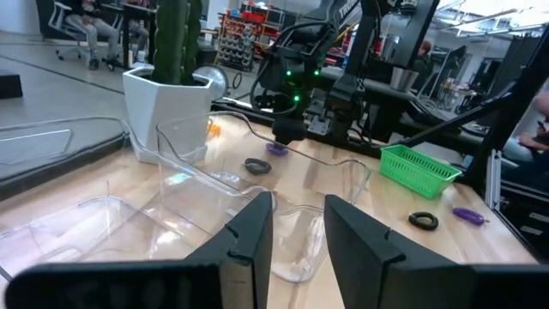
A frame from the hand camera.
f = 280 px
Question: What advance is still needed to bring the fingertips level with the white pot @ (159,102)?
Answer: approx. 32.2 cm

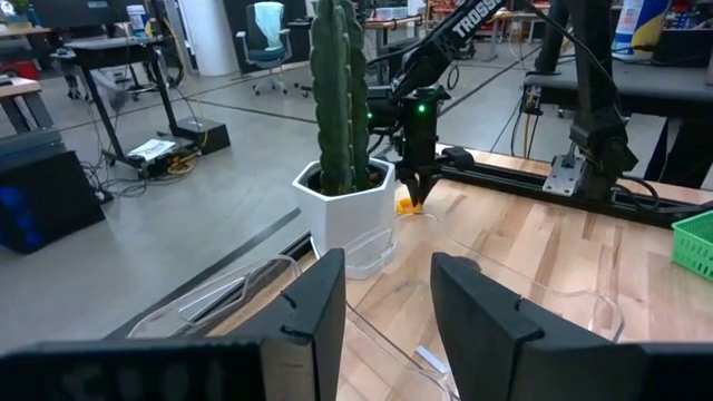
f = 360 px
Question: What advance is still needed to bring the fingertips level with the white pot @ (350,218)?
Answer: approx. 33.5 cm

